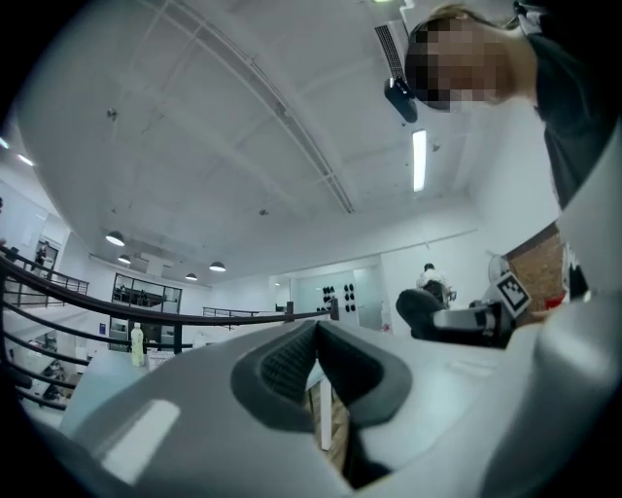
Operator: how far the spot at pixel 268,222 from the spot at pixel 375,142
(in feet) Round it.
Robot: 11ft
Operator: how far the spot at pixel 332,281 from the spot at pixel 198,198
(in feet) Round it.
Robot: 17ft
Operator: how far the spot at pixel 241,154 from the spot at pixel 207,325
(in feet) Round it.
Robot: 9ft
